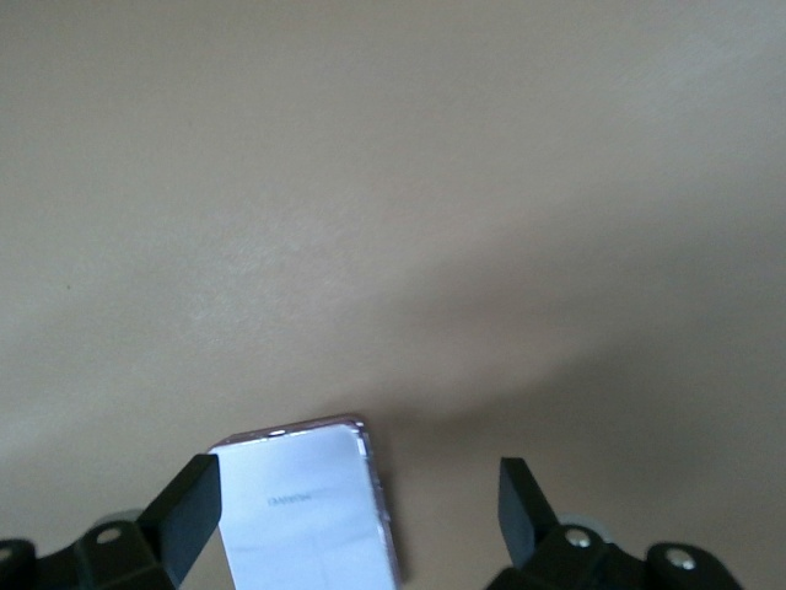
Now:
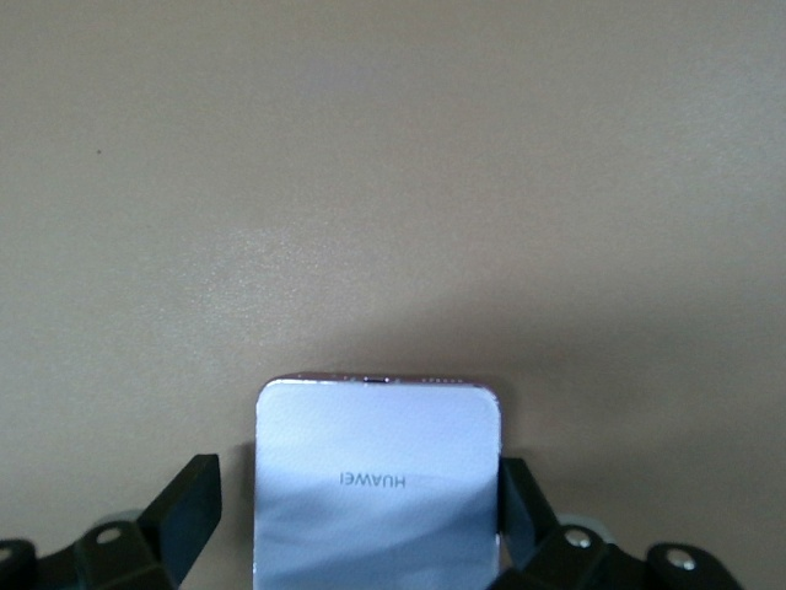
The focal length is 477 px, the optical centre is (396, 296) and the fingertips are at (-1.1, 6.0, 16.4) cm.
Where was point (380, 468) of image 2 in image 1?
[293, 491]
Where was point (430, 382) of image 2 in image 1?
[312, 427]
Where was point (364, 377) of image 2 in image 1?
[269, 433]
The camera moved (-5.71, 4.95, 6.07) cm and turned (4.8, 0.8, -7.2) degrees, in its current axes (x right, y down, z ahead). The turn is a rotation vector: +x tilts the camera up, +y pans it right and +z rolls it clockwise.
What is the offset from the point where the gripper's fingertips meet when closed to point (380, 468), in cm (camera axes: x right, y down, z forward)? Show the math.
Same point in image 1: (293, 491)
Lens distortion: small
Corrected for the turn = (293, 491) rotated by (-4.8, -0.8, 7.2) degrees = (255, 524)
Disparity in x = 255 - 380 = -125 px
Pixels from centre = 255 - 396 = -141 px
Depth = (focal length · move right - pixels from centre · move ahead) / disparity = (477 · (-5.71) - (-141) · 6.07) / (-125) = (-2723.67 - (-855.87)) / (-125) = -1867.8 / (-125) = 14.9 cm
Right of the camera = (x - centre x) · depth / focal length = (380 - 396) · 14.9 / 477 = -0.5 cm
Down from the camera = (y - centre y) · depth / focal length = (468 - 296) · 14.9 / 477 = 5.4 cm
Offset = (right, down, depth) - fingertips = (-0.5, 5.4, 14.9) - (-1.1, 6.0, 16.4) = (0.6, -0.6, -1.5) cm
Between the fingers? yes
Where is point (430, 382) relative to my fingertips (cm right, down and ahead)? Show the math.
Same point in image 1: (312, 427)
Lens distortion: small
Corrected for the turn = (312, 427) rotated by (-4.8, -0.8, 7.2) degrees = (284, 459)
Disparity in x = 284 - 430 = -146 px
Pixels from centre = 284 - 396 = -112 px
Depth = (focal length · move right - pixels from centre · move ahead) / disparity = (477 · (-5.71) - (-112) · 6.07) / (-146) = (-2723.67 - (-679.84)) / (-146) = -2043.83 / (-146) = 14.0 cm
Right of the camera = (x - centre x) · depth / focal length = (430 - 396) · 14.0 / 477 = 1.0 cm
Down from the camera = (y - centre y) · depth / focal length = (382 - 296) · 14.0 / 477 = 2.5 cm
Offset = (right, down, depth) - fingertips = (1.0, 2.5, 14.0) - (-1.1, 6.0, 16.4) = (2.1, -3.5, -2.4) cm
Between the fingers? no
